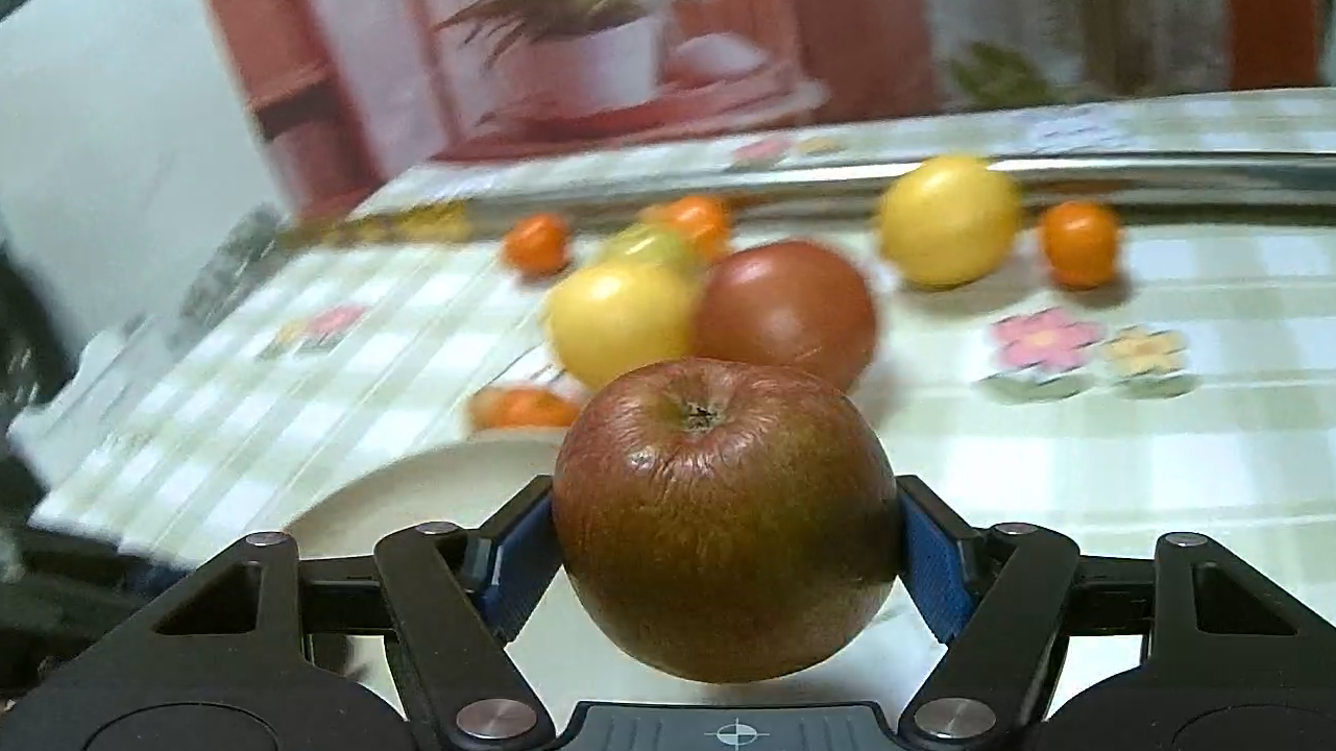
Question: Imagine showing someone this image flipped left-to-right; which object would they see farther left, the lemon at [951, 221] or the dark red apple at [725, 503]?
(A) the dark red apple (B) the lemon
Answer: B

Question: Cutting the print down the middle and keeping only the right piece, would you still have most of the small orange at [1078, 235]?
(A) yes (B) no
Answer: A

Question: If you extend the line from the small orange at [1078, 235] through the dark red apple at [725, 503] beyond the dark red apple at [725, 503], does it keep heading right or left horizontally?
(A) right (B) left
Answer: B

